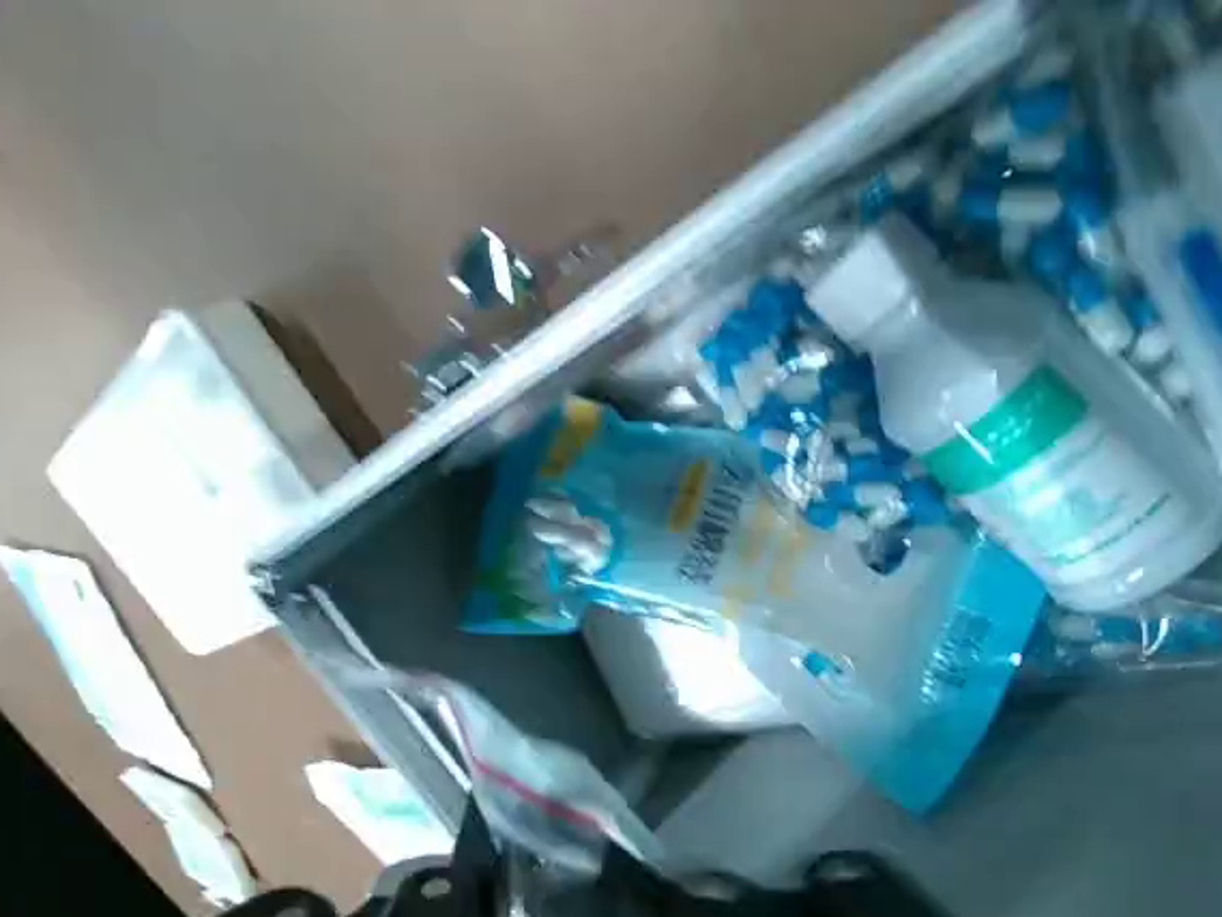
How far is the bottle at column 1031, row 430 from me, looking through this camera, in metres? about 0.172 metres
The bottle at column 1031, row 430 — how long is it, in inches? about 3.9 inches
